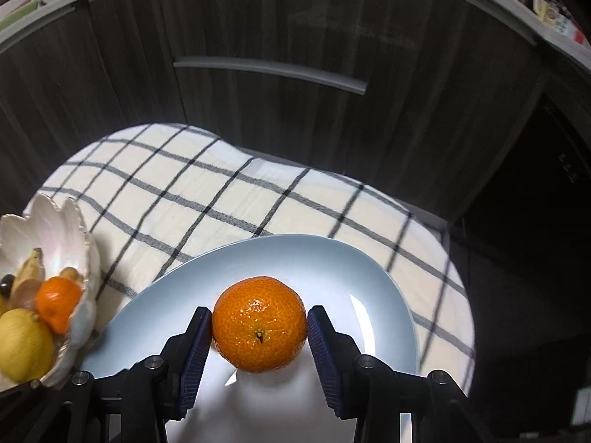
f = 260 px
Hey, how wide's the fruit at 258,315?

approx. 4.2 centimeters

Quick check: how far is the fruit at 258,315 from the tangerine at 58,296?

approx. 14.8 centimeters

